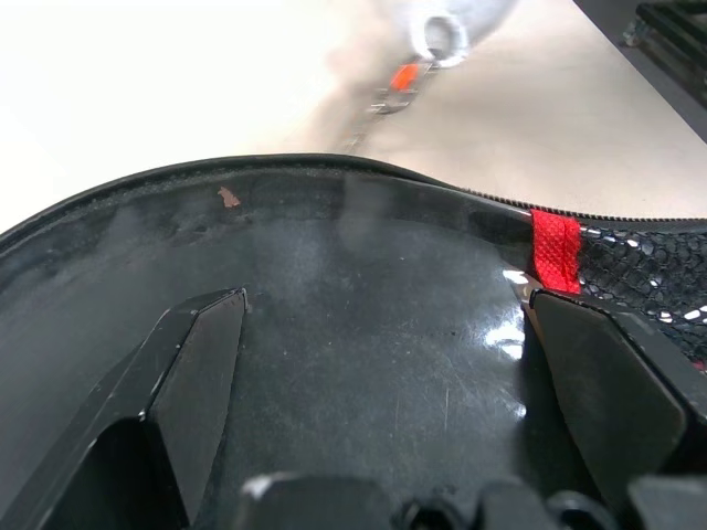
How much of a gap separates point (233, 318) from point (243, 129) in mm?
100

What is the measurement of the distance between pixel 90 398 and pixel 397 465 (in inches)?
2.25

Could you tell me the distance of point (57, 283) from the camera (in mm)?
108

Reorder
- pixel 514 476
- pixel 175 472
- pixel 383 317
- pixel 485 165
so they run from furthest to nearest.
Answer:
pixel 485 165 → pixel 383 317 → pixel 514 476 → pixel 175 472

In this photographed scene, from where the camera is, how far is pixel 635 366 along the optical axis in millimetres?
66

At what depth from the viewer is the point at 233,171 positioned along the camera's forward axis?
0.408ft

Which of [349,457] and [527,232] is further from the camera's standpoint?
[527,232]

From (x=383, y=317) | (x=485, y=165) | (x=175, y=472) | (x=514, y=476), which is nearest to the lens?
(x=175, y=472)

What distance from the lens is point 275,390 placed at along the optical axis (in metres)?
0.095

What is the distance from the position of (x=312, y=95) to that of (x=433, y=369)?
13.3 centimetres

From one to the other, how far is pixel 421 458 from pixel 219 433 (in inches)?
1.60

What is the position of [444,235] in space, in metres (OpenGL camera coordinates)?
(0.025, 0.009, -0.117)

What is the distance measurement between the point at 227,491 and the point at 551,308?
0.253 feet

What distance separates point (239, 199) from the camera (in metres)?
0.123

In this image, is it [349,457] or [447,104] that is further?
[447,104]

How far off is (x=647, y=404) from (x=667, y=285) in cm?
5.7

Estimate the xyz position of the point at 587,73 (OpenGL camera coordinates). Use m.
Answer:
(0.107, 0.089, -0.194)

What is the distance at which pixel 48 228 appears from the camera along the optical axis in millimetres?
111

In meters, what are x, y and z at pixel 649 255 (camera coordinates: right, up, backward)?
(0.075, 0.003, -0.107)

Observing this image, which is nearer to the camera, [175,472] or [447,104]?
[175,472]

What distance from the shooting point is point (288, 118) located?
17.4cm

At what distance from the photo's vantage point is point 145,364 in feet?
0.216

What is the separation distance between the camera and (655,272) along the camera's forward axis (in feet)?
0.352
